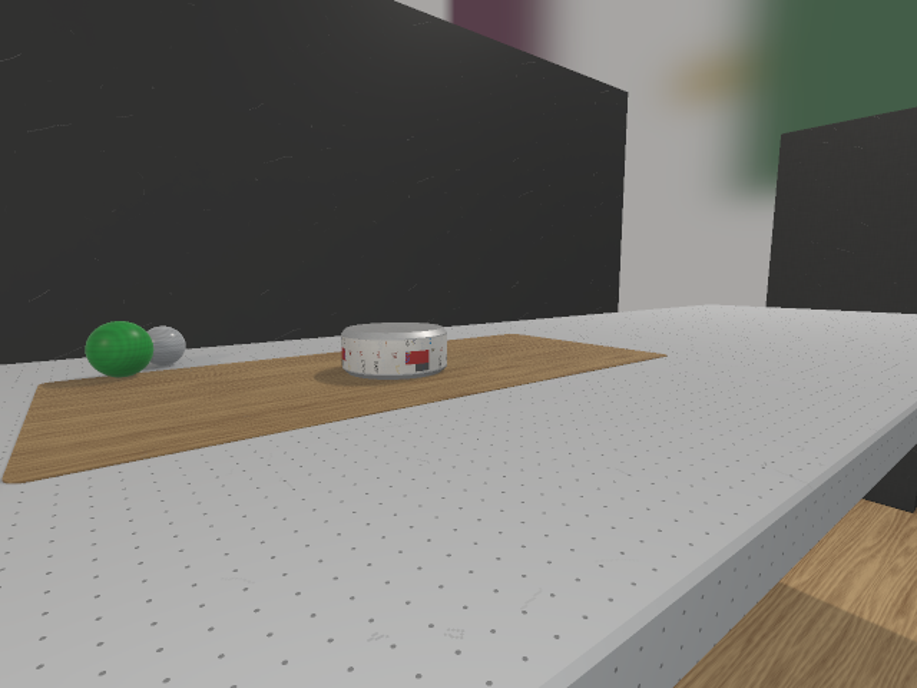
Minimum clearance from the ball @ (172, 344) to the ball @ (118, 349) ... 1.4 centimeters
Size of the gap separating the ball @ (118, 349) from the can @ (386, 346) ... 14.3 centimeters
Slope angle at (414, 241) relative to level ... 90 deg
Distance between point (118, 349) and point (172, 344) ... 6.1 centimeters
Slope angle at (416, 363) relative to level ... 90 deg
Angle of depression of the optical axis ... 8 deg
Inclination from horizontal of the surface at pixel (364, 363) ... 90 deg
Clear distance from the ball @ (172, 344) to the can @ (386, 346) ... 14.7 centimeters
